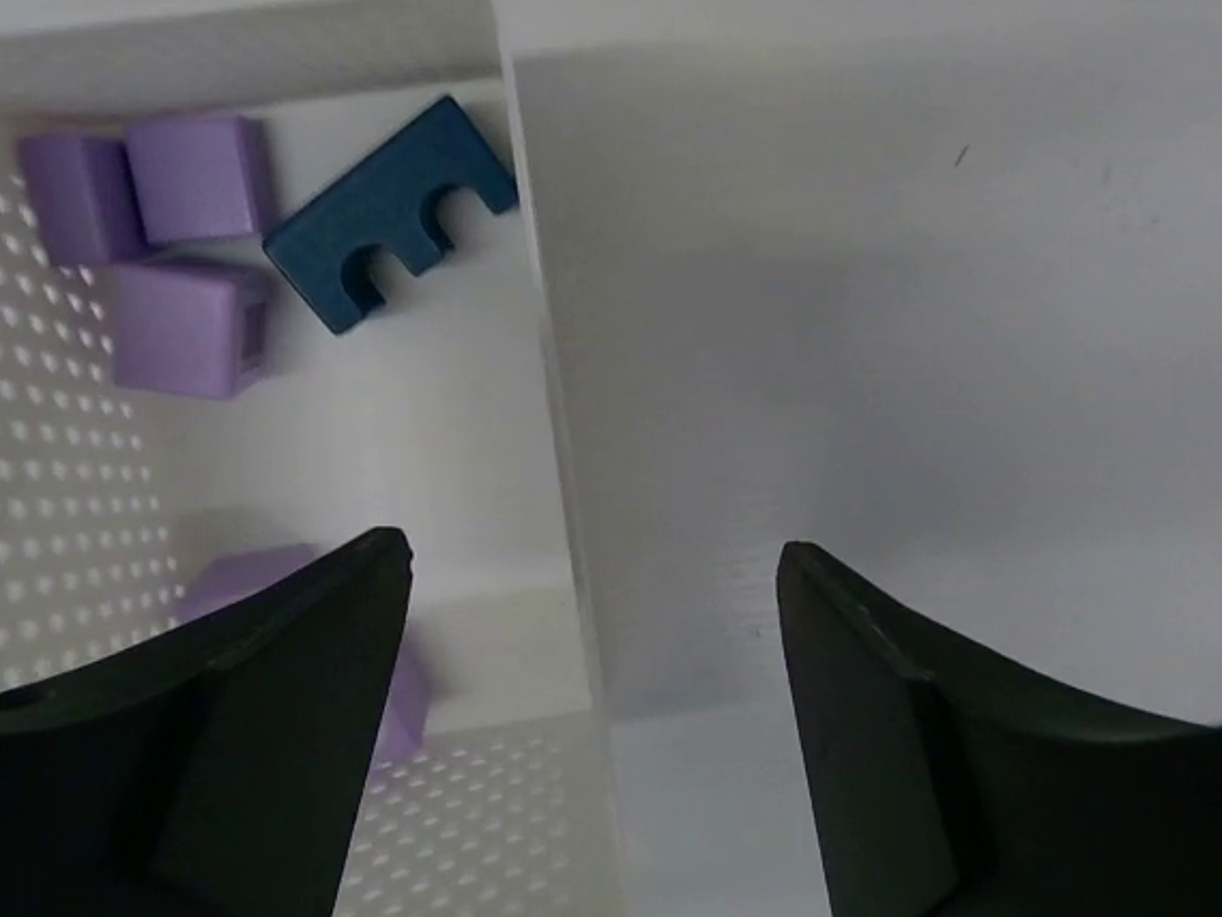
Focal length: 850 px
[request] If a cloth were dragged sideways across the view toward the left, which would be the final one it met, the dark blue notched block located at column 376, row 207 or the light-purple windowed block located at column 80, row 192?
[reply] The light-purple windowed block
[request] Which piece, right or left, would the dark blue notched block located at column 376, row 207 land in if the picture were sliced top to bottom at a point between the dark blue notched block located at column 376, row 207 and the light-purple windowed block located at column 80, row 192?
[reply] Right
